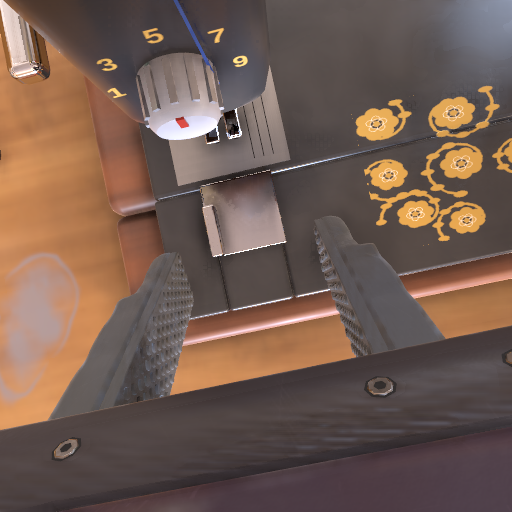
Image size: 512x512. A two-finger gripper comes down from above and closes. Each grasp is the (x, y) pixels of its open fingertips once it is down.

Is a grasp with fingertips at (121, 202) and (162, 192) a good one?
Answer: No

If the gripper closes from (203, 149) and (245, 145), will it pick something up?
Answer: No

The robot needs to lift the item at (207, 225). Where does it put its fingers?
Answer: [[187, 237], [242, 225]]

